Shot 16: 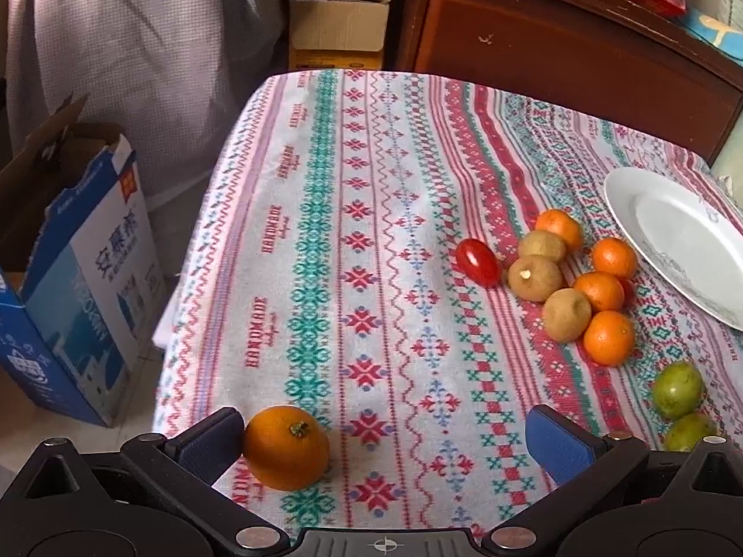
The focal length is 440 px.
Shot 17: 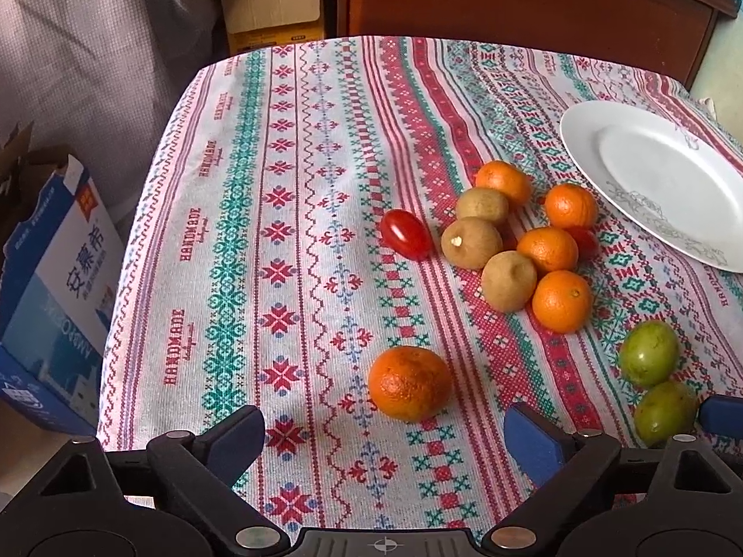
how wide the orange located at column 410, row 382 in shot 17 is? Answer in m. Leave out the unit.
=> 0.032
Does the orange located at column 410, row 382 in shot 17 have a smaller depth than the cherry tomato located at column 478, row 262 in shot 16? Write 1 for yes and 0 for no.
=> 1
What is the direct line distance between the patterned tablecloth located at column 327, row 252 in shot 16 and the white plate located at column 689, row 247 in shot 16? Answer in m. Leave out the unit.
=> 0.313
